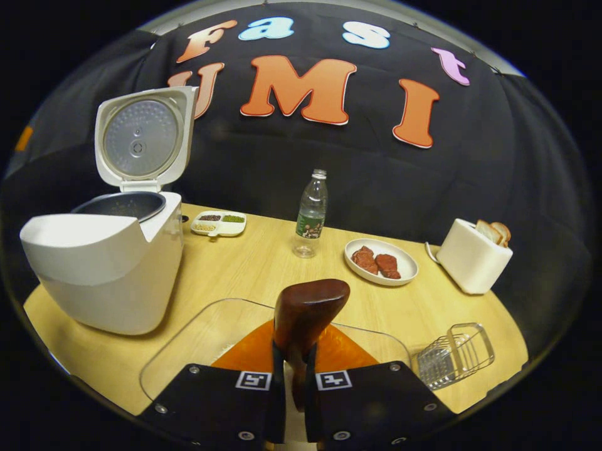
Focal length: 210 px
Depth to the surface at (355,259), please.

about 46.9 cm

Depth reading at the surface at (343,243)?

about 58.2 cm

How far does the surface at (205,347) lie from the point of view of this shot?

about 19.8 cm

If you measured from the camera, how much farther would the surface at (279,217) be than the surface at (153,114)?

about 49.7 cm

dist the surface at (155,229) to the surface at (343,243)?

about 49.3 cm

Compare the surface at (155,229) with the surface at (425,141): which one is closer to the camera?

the surface at (155,229)

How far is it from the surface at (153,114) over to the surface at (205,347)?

about 44.4 cm

